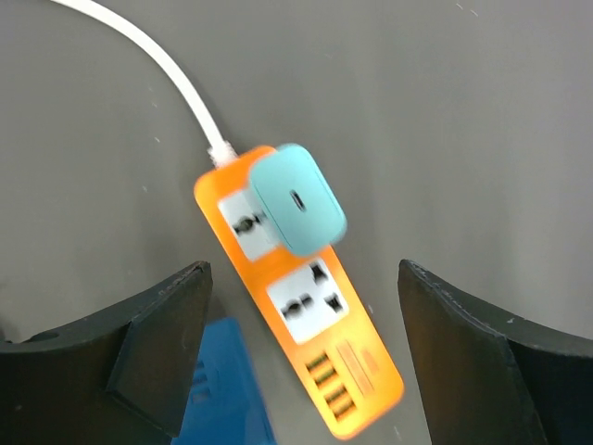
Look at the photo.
Question: Horizontally in the image, which side of the gripper is the orange socket strip on?
Answer: right

Question: Going from the orange socket strip at (336, 352) to the light blue plug at (293, 192), what are the camera-frame left/right, up/down and forward/back distances? (Unit: millimetres) Use signs: + is right and up and forward.
Answer: -22, 81, -48

